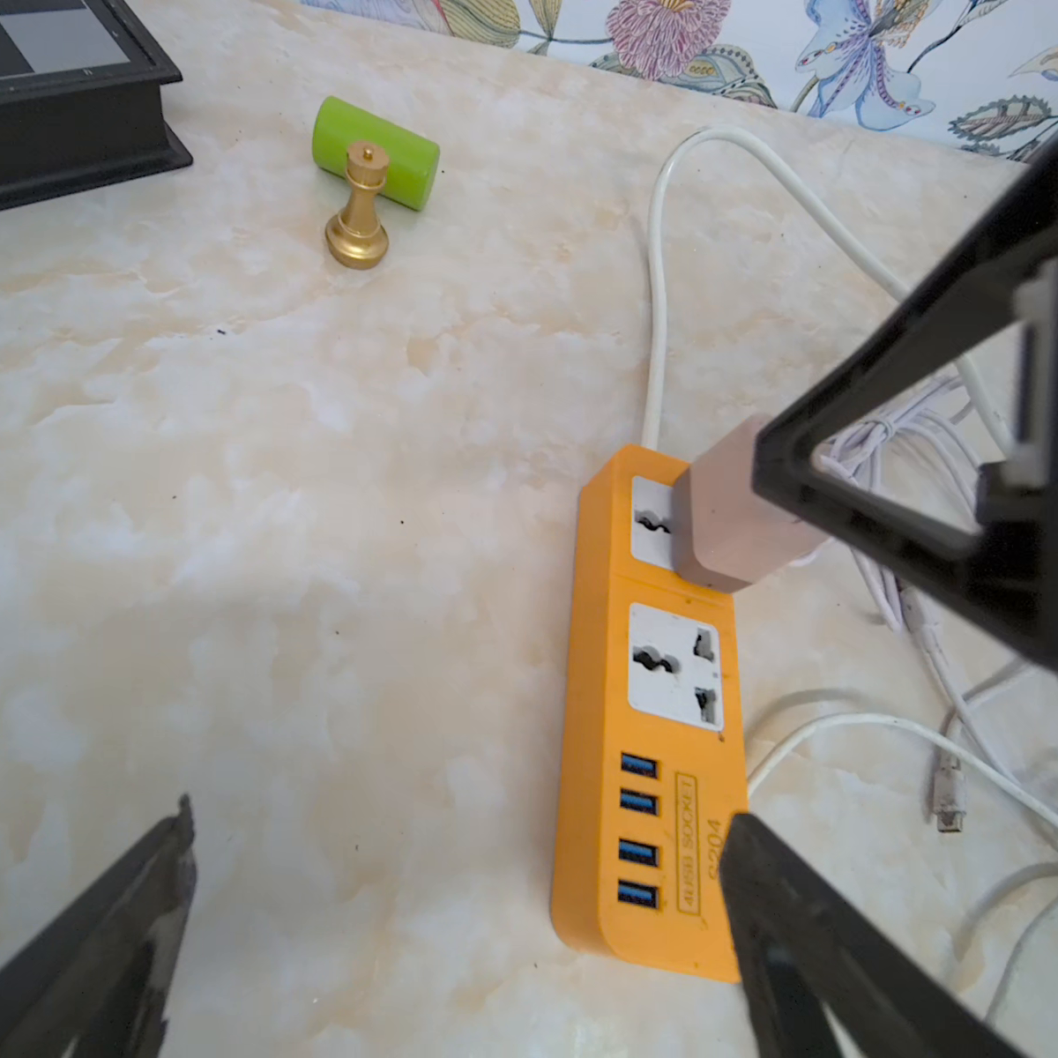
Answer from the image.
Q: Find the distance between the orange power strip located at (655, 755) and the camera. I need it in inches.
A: 6.9 inches
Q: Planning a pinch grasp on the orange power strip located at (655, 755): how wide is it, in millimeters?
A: 54 millimeters
